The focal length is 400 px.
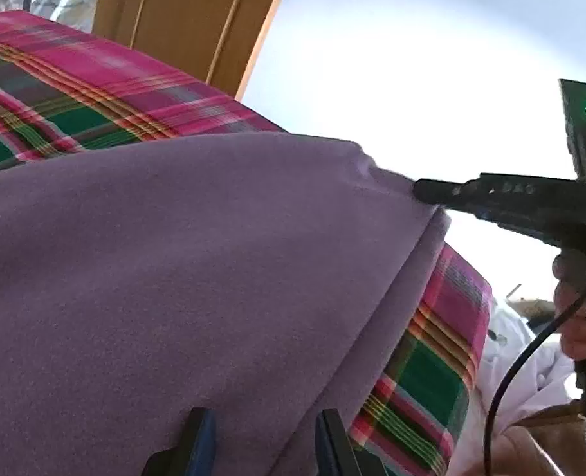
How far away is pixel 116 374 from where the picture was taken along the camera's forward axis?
0.11m

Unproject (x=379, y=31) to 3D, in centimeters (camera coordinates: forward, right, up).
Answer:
(124.5, 30.8, 74.2)

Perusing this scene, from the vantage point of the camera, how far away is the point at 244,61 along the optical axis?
4.176 ft

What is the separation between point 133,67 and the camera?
13.40 inches

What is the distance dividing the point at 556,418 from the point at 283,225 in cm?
53.7

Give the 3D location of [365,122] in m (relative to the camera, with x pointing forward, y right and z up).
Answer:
(1.423, 0.270, 0.438)

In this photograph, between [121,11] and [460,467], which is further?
[121,11]

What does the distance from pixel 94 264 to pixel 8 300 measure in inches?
1.42

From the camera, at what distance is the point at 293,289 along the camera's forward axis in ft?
0.56

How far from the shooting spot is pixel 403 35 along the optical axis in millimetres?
1210

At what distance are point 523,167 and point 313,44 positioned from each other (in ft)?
2.83

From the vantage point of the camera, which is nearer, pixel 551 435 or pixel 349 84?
pixel 551 435

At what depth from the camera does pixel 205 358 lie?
128 mm

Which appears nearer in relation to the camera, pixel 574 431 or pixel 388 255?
pixel 388 255

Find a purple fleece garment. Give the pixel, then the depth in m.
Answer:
(66, 287), 0.124 m

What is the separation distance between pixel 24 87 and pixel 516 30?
4.364 ft

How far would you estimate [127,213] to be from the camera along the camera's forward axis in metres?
0.15

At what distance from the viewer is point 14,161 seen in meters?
0.18
